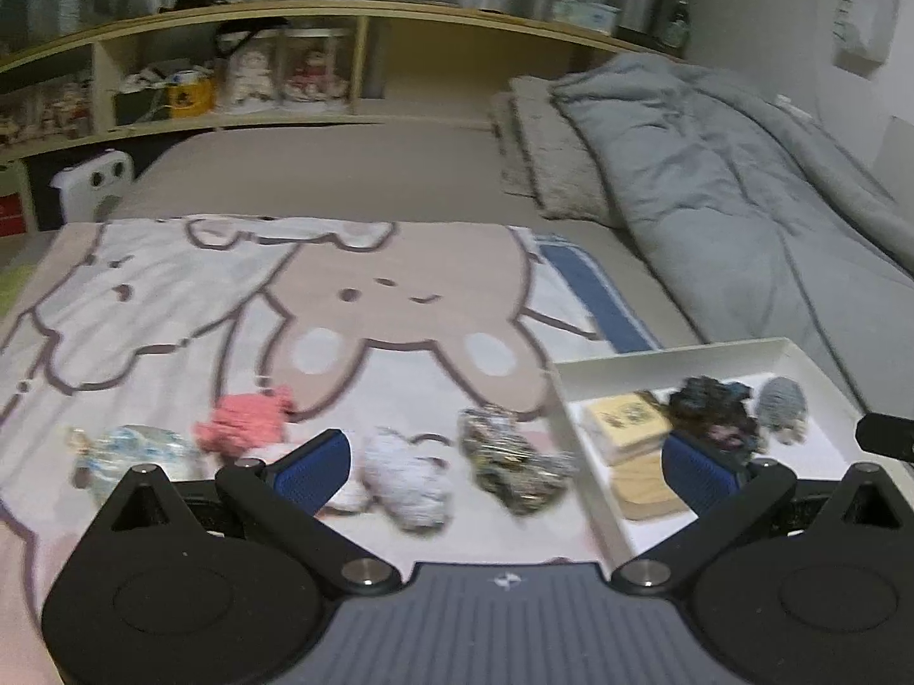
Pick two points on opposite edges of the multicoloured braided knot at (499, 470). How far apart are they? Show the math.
Physical size ~ 5.2 cm
Edges: (484, 490), (525, 437)
Size in the image = sqrt((525 - 484)**2 + (490 - 437)**2) = 67 px
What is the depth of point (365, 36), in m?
0.892
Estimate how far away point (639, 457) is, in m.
0.383
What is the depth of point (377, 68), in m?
1.164
